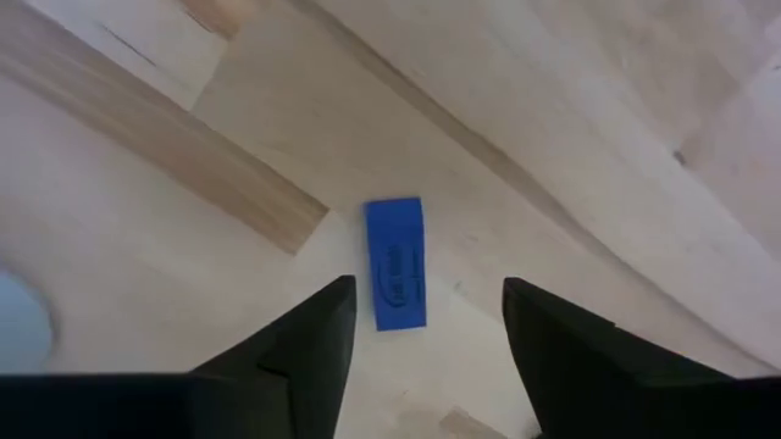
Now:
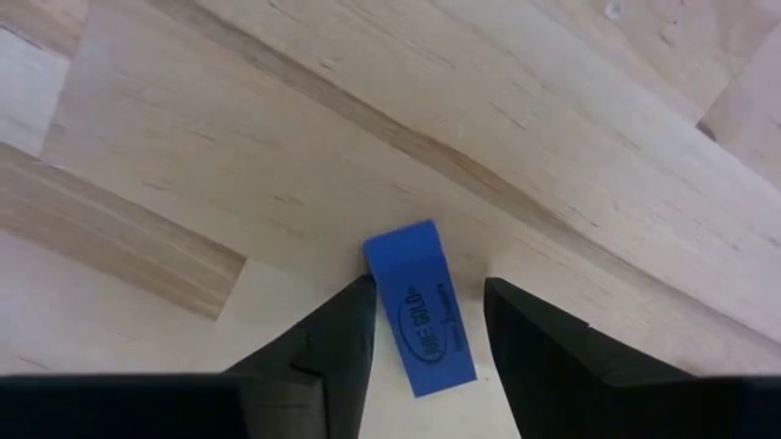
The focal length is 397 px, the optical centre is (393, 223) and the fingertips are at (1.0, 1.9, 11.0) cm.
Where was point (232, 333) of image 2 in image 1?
[304, 269]
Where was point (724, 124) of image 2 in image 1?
[694, 156]
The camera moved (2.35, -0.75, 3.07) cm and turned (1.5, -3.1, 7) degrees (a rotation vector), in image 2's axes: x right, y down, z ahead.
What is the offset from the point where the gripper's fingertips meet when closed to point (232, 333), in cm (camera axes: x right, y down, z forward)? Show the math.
In image 1: (304, 269)
Lens distortion: small
Corrected for the turn = (304, 269) rotated by (-1.5, 3.1, -7) degrees = (333, 288)
Disparity in x = 333 - 232 = 101 px
Pixels from centre = 333 - 393 = -60 px
Depth = (focal length · move right - pixels from centre · move ahead) / disparity = (397 · 2.35 - (-60) · 3.07) / 101 = (932.95 - (-184.2)) / 101 = 1117.15 / 101 = 11.1 cm
Right of the camera = (x - centre x) · depth / focal length = (232 - 393) · 11.1 / 397 = -4.5 cm
Down from the camera = (y - centre y) · depth / focal length = (333 - 223) · 11.1 / 397 = 3.1 cm
From the fingertips = (right, down, depth) - fingertips = (-4.5, 3.1, 11.1) - (1.0, 1.9, 11.0) = (-5.5, 1.2, 0.1) cm
Would closing now pinch that exact spot? no
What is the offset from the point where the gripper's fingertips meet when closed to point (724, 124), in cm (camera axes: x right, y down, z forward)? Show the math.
In image 1: (694, 156)
Lens distortion: small
Corrected for the turn = (694, 156) rotated by (-1.5, 3.1, -7) degrees = (717, 125)
Disparity in x = 717 - 724 = -7 px, too small to triangulate
Estimated depth ≈ 10.1 cm
Right of the camera = (x - centre x) · depth / focal length = (724 - 393) · 10.1 / 397 = 8.4 cm
Down from the camera = (y - centre y) · depth / focal length = (124 - 223) · 10.1 / 397 = -2.5 cm
From the fingertips = (right, down, depth) - fingertips = (8.4, -2.5, 10.1) - (1.0, 1.9, 11.0) = (7.4, -4.4, -0.9) cm
Would closing now pinch that exact spot? no
